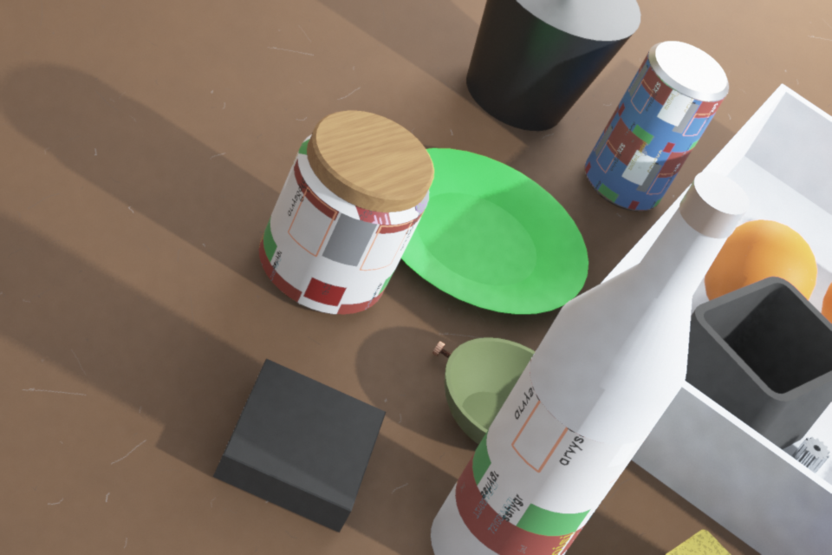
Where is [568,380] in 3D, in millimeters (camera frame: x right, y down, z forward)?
(80, 54, 906)

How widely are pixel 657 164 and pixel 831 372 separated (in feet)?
0.763

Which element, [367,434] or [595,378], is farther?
[367,434]

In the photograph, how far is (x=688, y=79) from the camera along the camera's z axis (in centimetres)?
127.0

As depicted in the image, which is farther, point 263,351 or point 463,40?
point 463,40

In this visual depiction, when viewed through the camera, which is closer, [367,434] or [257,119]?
[367,434]

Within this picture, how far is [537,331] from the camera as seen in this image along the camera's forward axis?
1.201 m

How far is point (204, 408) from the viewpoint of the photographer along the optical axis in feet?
3.415

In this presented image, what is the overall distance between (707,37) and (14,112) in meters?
0.683

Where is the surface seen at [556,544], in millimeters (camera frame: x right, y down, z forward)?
(80, 152, 986)

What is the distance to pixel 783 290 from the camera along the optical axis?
120.6cm

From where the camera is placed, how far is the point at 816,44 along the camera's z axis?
1640 mm

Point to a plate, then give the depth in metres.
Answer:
(496, 238), 1.251 metres

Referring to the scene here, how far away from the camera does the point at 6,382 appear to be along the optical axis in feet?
3.279

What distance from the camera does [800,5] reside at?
1684 mm

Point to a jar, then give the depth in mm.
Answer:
(347, 212), 1073 mm

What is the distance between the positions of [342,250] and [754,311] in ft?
1.034

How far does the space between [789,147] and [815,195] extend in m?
0.046

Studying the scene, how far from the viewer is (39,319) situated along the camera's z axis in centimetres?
104.3
